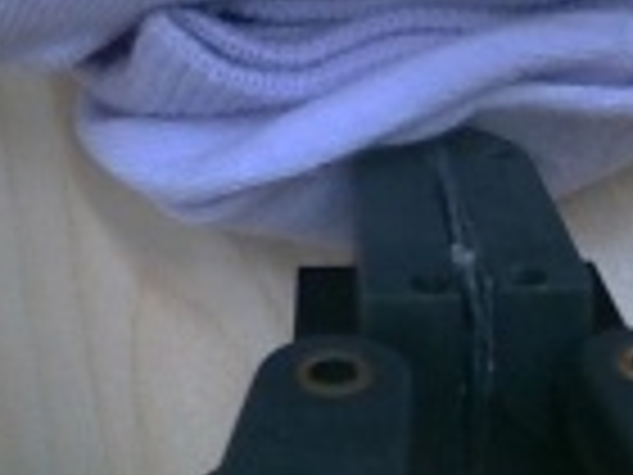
Compare the depth of the spot at column 517, row 128 and the spot at column 558, row 323; which is closer to the camera?
a: the spot at column 558, row 323
b: the spot at column 517, row 128
-> a
what is distance of the spot at column 79, row 214 to the camera
a: 24.9 cm
b: 107.4 cm
c: 12.0 cm
d: 51.7 cm
-> c
Which of the spot at column 368, row 110 and the spot at column 250, row 472 is at the front, depth-wise?
a: the spot at column 250, row 472
b: the spot at column 368, row 110
-> a
distance from camera to the spot at column 540, row 309?
a: 10.4 cm
b: 22.0 cm
c: 15.1 cm
d: 7.1 cm
-> d
